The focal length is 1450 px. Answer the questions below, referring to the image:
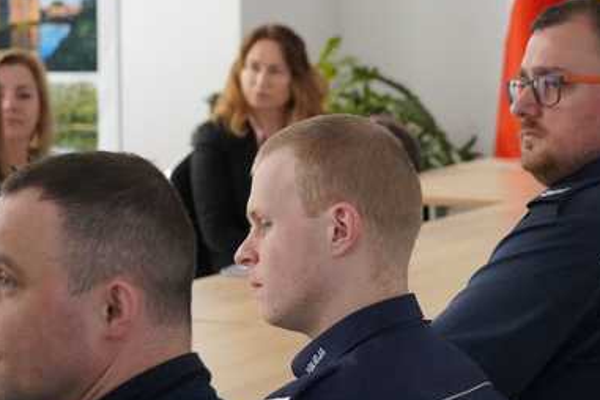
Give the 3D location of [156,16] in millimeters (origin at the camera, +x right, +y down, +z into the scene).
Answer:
(-716, -917, 7282)

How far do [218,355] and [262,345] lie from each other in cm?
11

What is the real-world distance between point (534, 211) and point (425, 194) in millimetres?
2838

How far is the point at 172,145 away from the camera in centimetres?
733

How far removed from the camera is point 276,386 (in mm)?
2515

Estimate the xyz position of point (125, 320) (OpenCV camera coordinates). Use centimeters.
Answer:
(-16, 11, 137)

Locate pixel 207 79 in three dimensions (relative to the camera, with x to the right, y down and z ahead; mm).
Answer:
(-460, -596, 7204)

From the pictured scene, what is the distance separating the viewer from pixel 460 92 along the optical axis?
7711 mm

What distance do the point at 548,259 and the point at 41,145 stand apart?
7.74 ft

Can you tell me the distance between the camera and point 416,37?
25.5 ft

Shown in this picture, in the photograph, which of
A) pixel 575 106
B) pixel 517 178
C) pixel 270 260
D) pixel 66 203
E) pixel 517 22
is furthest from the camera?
pixel 517 22

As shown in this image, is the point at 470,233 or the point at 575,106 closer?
the point at 575,106

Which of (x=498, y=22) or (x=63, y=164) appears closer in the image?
(x=63, y=164)

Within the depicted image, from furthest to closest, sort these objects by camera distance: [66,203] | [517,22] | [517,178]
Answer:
[517,22], [517,178], [66,203]

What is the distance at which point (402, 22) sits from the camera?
307 inches

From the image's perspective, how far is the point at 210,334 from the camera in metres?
2.95

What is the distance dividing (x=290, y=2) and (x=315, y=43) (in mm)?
343

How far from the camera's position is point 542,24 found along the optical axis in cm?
260

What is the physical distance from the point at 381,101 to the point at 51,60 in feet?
7.53

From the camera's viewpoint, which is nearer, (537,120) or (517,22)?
(537,120)

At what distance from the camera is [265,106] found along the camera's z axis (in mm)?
4966

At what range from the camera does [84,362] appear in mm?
1368

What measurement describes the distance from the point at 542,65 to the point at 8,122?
209 cm
